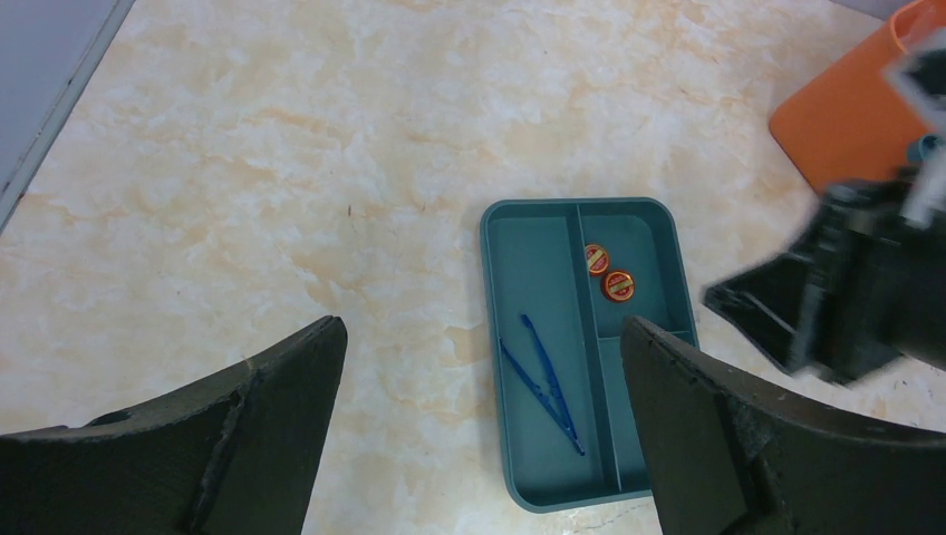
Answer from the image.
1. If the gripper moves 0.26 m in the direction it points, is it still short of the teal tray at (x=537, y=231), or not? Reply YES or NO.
NO
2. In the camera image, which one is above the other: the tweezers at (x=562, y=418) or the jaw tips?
The jaw tips
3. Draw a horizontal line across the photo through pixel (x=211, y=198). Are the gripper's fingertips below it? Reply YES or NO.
YES
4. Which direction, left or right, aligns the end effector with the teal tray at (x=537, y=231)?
Right
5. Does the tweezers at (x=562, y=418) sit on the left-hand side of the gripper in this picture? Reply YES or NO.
NO
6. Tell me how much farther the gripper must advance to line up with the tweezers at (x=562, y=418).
2.4 in
